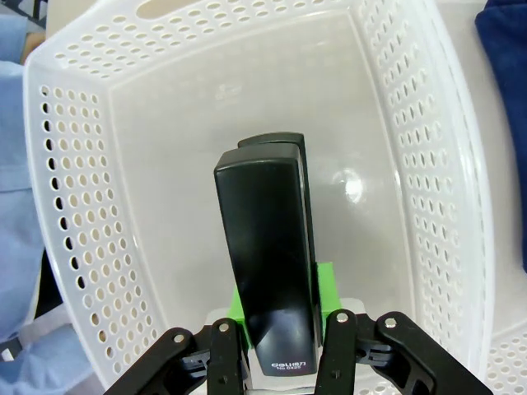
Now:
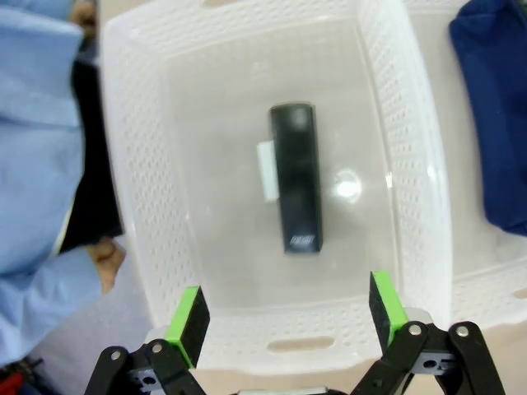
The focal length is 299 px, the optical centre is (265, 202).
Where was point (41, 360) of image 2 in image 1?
out of view
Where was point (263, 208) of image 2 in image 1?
hidden
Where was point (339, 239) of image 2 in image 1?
hidden
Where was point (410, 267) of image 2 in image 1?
hidden
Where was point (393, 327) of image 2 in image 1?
on the gripper
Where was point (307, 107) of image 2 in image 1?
[289, 156]
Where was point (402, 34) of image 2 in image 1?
[429, 35]
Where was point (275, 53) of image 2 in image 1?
[247, 69]
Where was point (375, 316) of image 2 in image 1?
on the gripper
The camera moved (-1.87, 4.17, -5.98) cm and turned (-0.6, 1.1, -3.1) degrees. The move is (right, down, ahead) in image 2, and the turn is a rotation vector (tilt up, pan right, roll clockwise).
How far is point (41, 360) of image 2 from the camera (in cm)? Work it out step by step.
In image 1: out of view, so can't triangulate
Depth by eye ≈ 161.4 cm
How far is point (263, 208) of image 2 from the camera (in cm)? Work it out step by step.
In image 1: hidden, so can't triangulate
Depth by eye ≈ 25.7 cm
